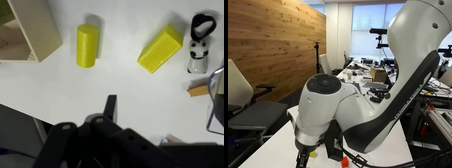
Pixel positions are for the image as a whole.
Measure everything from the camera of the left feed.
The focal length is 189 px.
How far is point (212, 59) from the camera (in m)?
0.269
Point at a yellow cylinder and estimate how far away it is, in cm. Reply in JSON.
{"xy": [87, 46], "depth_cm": 27.9}
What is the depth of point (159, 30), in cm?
26.5
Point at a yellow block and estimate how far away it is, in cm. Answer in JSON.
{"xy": [160, 49], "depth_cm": 24.9}
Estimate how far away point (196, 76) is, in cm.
29.3
